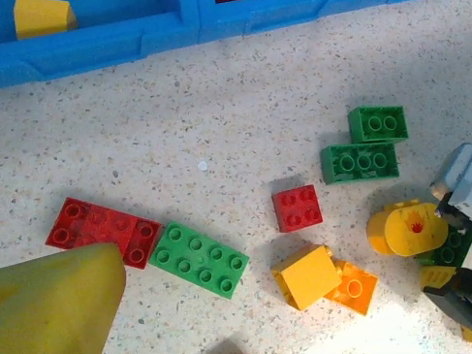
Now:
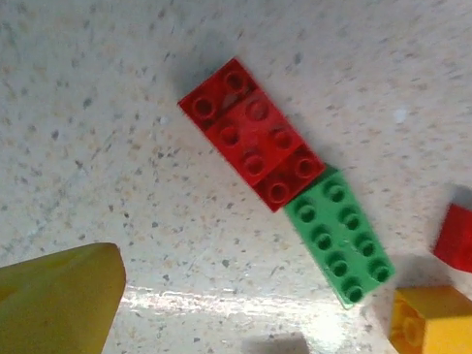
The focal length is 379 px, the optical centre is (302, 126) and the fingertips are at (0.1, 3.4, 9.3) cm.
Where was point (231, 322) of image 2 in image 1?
out of view
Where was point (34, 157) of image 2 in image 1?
out of view
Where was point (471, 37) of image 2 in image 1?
[220, 95]
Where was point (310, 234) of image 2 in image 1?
[175, 267]
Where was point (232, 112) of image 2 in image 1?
[83, 228]
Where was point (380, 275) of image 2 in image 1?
[237, 265]
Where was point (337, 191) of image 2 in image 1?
[176, 232]
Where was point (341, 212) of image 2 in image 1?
[187, 243]
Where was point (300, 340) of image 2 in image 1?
[225, 341]
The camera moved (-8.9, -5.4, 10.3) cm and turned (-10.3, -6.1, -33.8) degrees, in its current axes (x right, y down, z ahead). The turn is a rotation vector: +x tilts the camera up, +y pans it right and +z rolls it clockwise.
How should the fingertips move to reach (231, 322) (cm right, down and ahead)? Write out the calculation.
In image 1: out of view, so can't triangulate
Depth by eye ≈ 18.6 cm
Right of the camera = (x − centre x) × depth ÷ focal length = (231 − 302) × 18.6 ÷ 379 = -3.5 cm
Down from the camera = (y − centre y) × depth ÷ focal length = (322 − 126) × 18.6 ÷ 379 = 9.6 cm
Offset = (right, down, depth) − fingertips = (-3.5, 9.6, 18.6) − (0.1, 3.4, 9.3) = (-3.6, 6.2, 9.3) cm
Between the fingers? no
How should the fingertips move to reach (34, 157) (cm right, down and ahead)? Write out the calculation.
In image 1: out of view, so can't triangulate
Depth by eye ≈ 15.6 cm
Right of the camera ≈ -11.2 cm
Down from the camera ≈ 1.3 cm
Offset = (right, down, depth) − fingertips = (-11.2, 1.3, 15.6) − (0.1, 3.4, 9.3) = (-11.3, -2.1, 6.3) cm
Between the fingers? no
